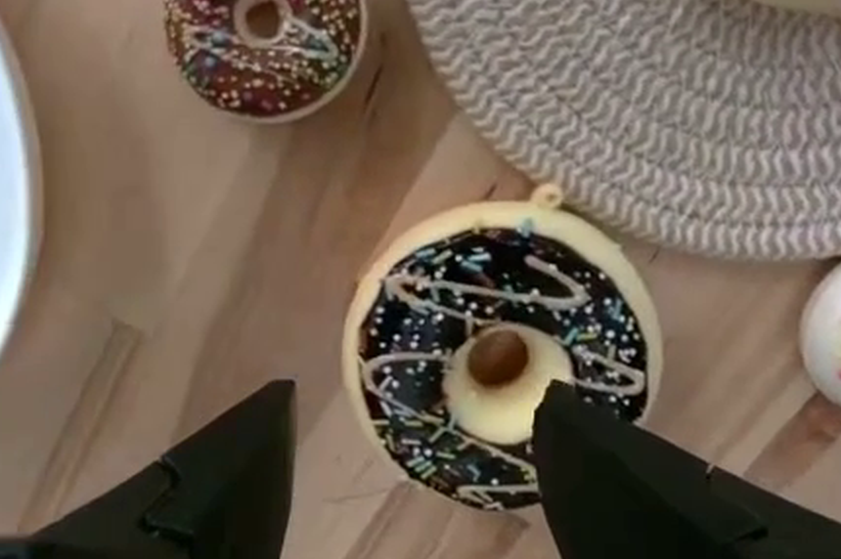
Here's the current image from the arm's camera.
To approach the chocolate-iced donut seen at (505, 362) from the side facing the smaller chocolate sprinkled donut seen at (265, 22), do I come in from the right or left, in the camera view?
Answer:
Left
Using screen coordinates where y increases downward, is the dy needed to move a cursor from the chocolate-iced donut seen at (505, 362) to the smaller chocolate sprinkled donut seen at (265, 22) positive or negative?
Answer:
Negative
